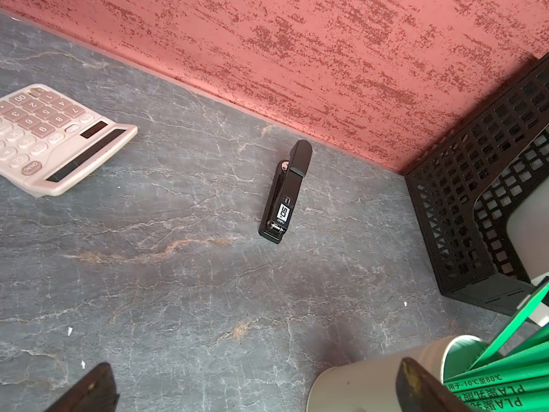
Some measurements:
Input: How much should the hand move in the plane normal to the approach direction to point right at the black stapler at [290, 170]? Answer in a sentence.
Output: Aligning the claw with the black stapler at [290, 170] in the gripper's frame takes 50 millimetres to the right and 41 millimetres down.
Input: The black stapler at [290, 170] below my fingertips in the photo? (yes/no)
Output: No.
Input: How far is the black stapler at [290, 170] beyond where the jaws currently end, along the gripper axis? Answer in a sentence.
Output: Depth-wise, along the approach, the black stapler at [290, 170] lies in front of the fingers by 316 millimetres.
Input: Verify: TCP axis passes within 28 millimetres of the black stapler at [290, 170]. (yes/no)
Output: No
